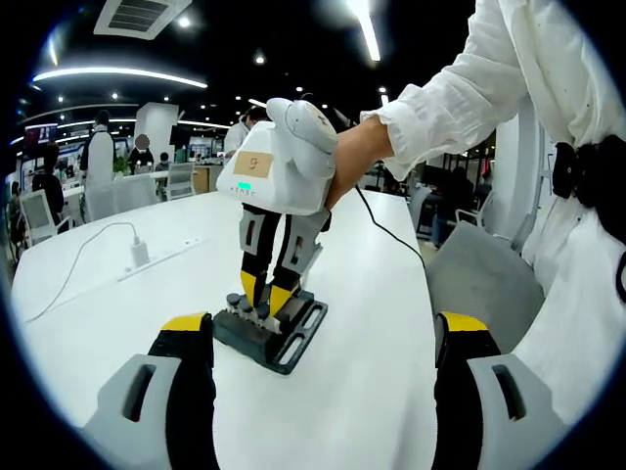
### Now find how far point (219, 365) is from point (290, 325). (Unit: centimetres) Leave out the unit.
11.1

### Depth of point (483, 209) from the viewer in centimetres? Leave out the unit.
206.8

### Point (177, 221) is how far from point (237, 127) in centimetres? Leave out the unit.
126.2

